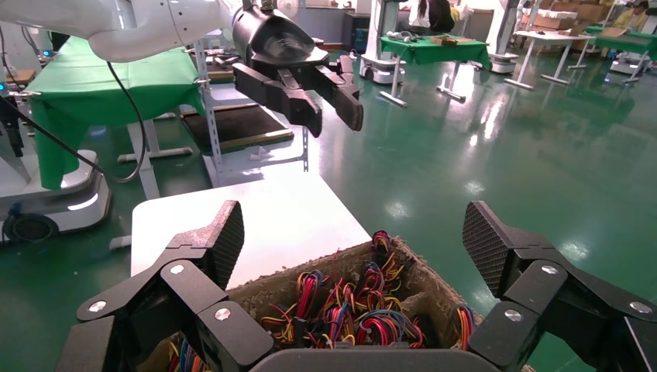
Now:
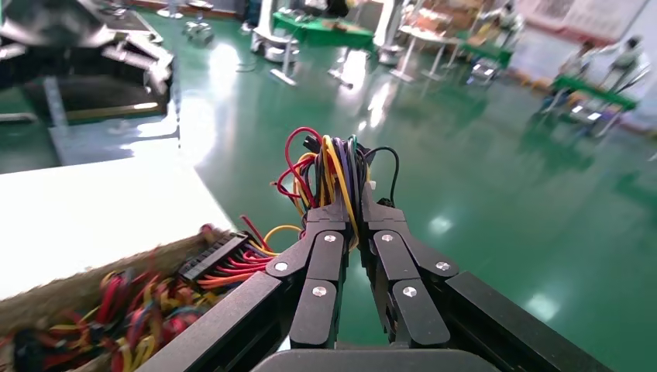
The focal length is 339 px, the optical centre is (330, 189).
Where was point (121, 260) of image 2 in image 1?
[309, 262]
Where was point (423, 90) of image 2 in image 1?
[546, 96]
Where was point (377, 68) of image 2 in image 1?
[489, 78]
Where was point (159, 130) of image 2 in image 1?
[289, 154]
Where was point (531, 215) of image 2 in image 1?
out of view
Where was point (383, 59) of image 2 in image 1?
[495, 68]
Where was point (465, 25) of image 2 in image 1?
[596, 18]
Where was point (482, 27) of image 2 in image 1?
[620, 16]
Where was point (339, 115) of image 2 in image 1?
[450, 131]
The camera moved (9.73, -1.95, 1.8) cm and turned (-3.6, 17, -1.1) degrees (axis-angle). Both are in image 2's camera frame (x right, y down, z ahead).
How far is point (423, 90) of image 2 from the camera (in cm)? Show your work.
In image 1: (546, 96)
Lens distortion: small
With the camera's turn undone = (546, 96) rotated by (3.6, -17, 1.1) degrees = (428, 89)
Parallax in x = 428 − 423 = 5 px, too small to triangulate
Depth ≈ 411.7 cm
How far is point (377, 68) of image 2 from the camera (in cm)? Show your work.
In image 1: (489, 78)
Lens distortion: small
With the camera's turn undone = (489, 78) rotated by (3.6, -17, 1.1) degrees = (383, 67)
Parallax in x = 383 − 377 = 6 px, too small to triangulate
Depth ≈ 451.4 cm
